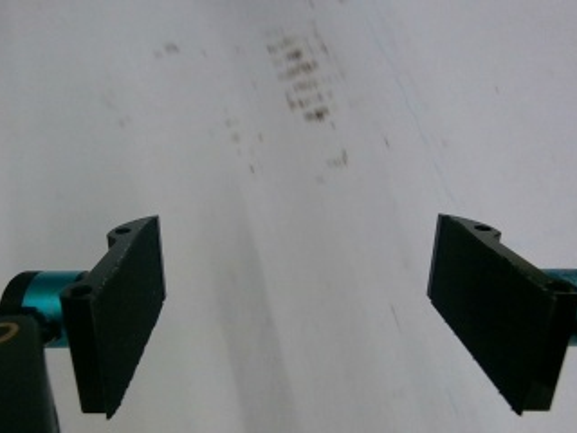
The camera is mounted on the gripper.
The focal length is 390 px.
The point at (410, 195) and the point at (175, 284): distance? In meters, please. I get 0.149 meters.
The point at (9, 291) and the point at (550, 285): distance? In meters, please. I get 0.097 meters.
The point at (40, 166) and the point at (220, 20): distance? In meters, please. I get 0.147 meters.
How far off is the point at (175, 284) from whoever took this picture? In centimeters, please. Maybe 20.9 centimeters.
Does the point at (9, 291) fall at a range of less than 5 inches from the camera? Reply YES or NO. YES
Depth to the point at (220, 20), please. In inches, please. Approximately 10.1 inches.
